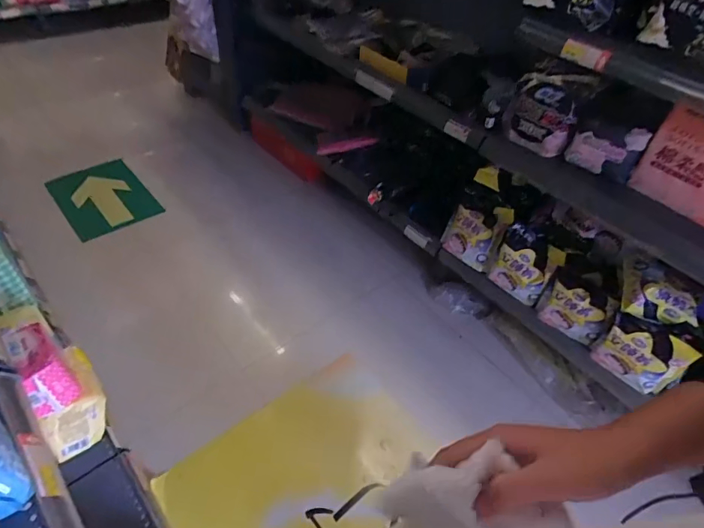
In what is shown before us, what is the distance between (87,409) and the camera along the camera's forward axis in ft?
2.785

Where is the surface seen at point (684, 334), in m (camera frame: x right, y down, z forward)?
(0.733, 0.155, 0.959)

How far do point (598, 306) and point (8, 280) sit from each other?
1.346m

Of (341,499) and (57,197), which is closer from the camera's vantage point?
(341,499)

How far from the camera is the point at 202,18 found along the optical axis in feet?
5.736

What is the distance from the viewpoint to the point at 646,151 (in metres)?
1.001

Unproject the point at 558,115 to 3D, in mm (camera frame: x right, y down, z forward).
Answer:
(505, -364, 1073)

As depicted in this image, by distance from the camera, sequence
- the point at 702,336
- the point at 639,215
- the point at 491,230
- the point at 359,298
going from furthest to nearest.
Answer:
the point at 359,298, the point at 491,230, the point at 639,215, the point at 702,336

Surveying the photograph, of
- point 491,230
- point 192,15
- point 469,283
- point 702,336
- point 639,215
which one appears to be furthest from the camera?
point 192,15

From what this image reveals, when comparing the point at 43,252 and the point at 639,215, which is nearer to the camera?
the point at 639,215

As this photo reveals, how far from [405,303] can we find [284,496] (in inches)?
27.42

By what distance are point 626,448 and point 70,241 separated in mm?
1667

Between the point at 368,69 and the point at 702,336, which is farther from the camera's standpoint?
the point at 368,69

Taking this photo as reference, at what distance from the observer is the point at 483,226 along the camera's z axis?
128.1 cm

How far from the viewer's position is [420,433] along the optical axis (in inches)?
46.22

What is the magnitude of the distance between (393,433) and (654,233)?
0.807 meters

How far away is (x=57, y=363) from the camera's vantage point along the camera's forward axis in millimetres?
799

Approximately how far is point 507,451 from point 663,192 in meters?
1.005

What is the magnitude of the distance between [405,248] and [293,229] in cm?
42.8

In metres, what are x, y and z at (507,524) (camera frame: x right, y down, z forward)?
(0.093, 0.154, 0.261)

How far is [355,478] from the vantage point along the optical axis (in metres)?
1.068

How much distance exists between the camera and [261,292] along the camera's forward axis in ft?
5.244

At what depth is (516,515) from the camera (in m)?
0.261
